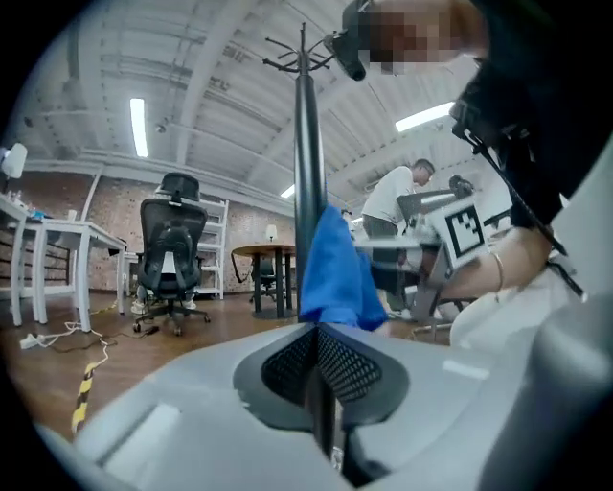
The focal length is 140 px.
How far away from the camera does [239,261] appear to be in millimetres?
3245

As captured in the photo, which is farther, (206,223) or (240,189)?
(240,189)

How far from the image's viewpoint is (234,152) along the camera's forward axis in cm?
247.4

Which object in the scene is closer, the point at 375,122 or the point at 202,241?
the point at 375,122

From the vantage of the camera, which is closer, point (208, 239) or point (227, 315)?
point (227, 315)

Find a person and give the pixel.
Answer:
(393, 206)

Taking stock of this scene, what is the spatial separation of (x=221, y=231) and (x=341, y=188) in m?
3.381

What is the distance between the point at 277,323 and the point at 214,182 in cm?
341.2

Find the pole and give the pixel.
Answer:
(308, 193)

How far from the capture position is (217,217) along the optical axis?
2.967 metres

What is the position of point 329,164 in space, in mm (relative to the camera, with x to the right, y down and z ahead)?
(387, -2001, 3093)

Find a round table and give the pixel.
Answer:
(263,254)

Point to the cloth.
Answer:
(335, 273)

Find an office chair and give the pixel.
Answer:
(173, 241)

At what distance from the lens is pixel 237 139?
2.164 meters

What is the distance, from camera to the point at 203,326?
39.40 inches

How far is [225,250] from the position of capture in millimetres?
3035

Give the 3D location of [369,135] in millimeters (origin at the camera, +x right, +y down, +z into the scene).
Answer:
(1094, -2206, 2264)

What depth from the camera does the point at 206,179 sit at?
2.672 metres

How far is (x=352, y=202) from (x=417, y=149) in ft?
8.193

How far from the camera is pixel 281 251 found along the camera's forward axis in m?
1.507

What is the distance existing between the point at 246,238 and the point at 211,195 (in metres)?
1.366
